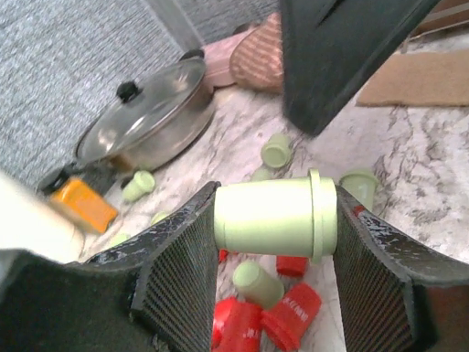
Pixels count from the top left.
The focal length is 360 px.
Starting your eye at the orange bottle near [69, 195] in the image and moving it to the red pod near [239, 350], does your gaze move left or right? -> Right
Scanning the photo from right to left, which object comes up first: the orange bottle near [69, 195] or the red pod? -> The red pod
Suppose the red pod were placed in the orange bottle near [69, 195]'s spot. Would it appear larger in the camera image than it does now? -> No
